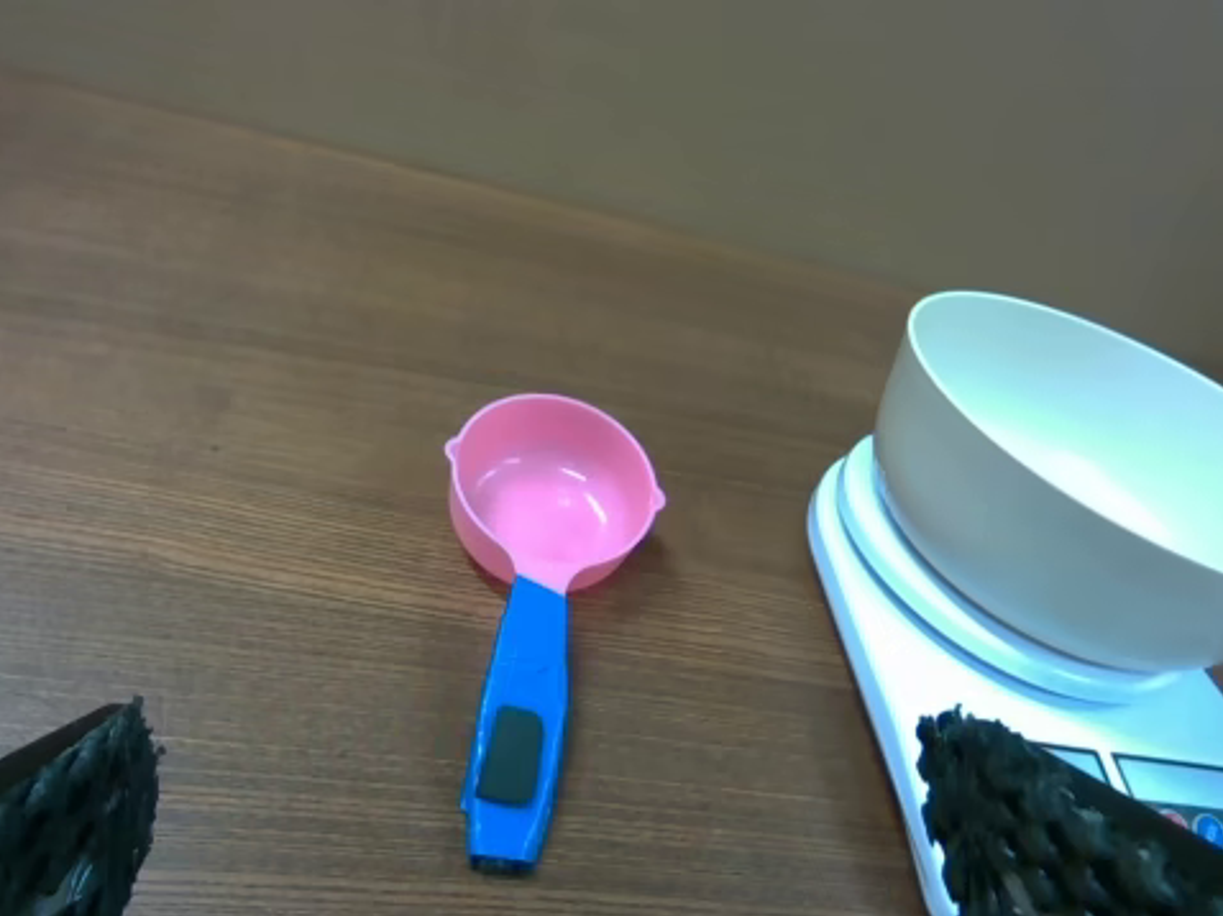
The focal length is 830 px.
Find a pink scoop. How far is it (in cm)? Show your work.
Location: (553, 495)
Opposite edges: (472, 417), (617, 562)
Size in pixels = √((617 − 472)² + (562 − 417)²) = 205 px
True size ≈ 7.3 cm
Distance from the camera = focal length × true size / size in pixels = 830 × 7.3 / 205 = 29.6 cm
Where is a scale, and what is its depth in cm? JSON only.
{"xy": [1152, 730], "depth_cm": 28.5}
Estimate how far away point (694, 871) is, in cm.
22.9
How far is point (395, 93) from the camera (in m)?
0.533
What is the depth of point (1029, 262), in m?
0.611
